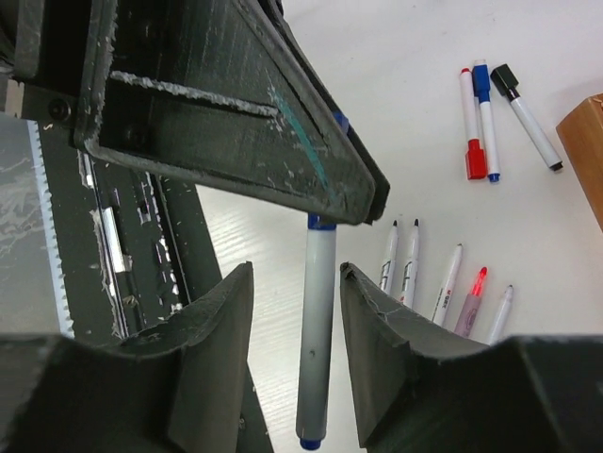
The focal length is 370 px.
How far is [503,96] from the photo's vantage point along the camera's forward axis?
0.33 meters

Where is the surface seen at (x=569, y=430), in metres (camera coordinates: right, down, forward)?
(0.022, 0.017, 0.030)

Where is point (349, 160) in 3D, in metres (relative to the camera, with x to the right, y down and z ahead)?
(0.012, -0.017, 0.095)

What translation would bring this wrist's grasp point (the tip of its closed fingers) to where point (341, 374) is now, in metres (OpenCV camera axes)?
(0.035, 0.104, 0.154)

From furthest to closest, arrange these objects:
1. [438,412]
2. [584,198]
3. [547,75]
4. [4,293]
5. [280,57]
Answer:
[4,293] > [547,75] > [584,198] > [280,57] > [438,412]

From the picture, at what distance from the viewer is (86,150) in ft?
0.35

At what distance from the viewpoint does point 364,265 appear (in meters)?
0.32

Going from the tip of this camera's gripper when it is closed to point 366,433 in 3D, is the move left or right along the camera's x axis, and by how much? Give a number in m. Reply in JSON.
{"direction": "right", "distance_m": 0.018}

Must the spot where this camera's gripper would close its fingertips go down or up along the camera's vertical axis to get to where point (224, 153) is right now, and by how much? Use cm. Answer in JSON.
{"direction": "up", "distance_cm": 3.8}

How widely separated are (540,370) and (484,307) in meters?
0.29

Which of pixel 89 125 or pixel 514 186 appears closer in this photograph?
pixel 89 125

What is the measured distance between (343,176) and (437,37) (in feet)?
1.08

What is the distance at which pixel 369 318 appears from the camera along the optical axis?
0.09 m

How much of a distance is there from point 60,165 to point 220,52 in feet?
1.23

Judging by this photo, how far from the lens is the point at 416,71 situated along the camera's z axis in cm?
34.7

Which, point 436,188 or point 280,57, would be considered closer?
point 280,57

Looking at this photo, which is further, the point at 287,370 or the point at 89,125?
the point at 287,370

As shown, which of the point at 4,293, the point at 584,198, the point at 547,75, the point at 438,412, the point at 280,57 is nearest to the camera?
the point at 438,412

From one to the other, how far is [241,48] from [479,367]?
0.10 metres

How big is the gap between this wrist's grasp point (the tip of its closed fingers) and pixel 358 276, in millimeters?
34

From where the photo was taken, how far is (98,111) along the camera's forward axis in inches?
4.01

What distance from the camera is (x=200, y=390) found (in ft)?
0.21

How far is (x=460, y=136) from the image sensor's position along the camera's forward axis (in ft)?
1.07

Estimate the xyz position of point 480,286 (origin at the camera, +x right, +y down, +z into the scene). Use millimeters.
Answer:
(143, 47, 292)

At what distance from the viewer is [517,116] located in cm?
32.1

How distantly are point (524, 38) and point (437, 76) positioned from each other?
0.09 metres

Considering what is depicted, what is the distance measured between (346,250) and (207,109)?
0.765ft
